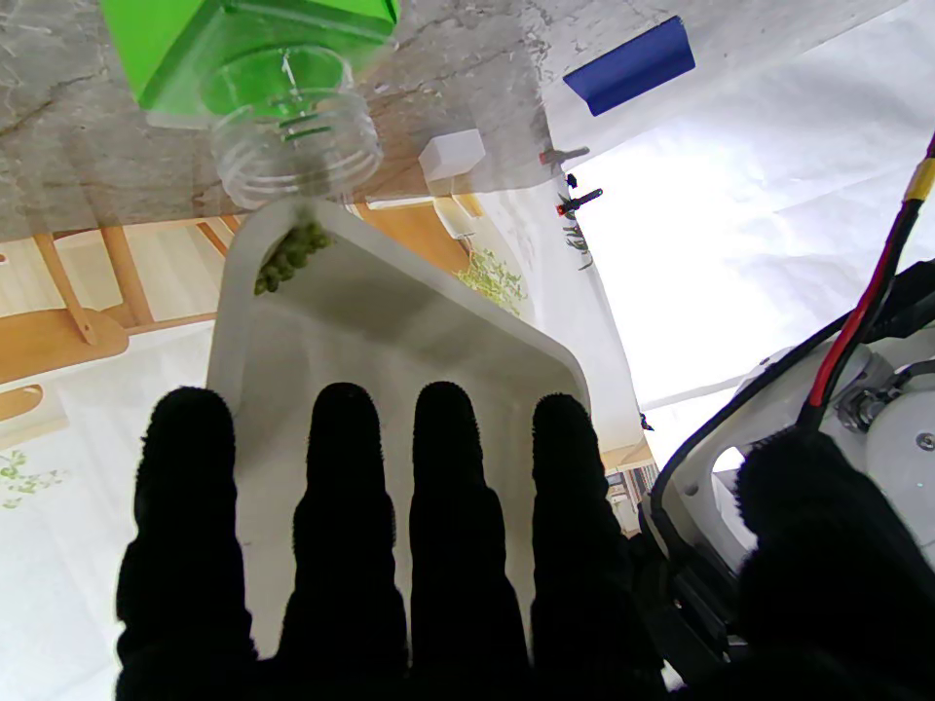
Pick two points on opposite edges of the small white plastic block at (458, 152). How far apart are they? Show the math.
Actual size ~ 7.6 cm
Edges: (419, 162), (483, 147)
Size in the image = sqrt((483 - 419)**2 + (162 - 147)**2) = 66 px
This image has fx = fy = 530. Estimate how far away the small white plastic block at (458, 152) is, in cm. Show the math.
Depth = focal length * actual size / size in the image = 530 * 7.6 / 66 = 61.0 cm
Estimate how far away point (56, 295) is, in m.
0.461
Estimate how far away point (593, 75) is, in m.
0.545
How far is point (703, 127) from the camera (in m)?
1.560
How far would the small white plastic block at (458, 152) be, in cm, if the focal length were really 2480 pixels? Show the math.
Depth = focal length * actual size / size in the image = 2480 * 7.6 / 66 = 285.6 cm
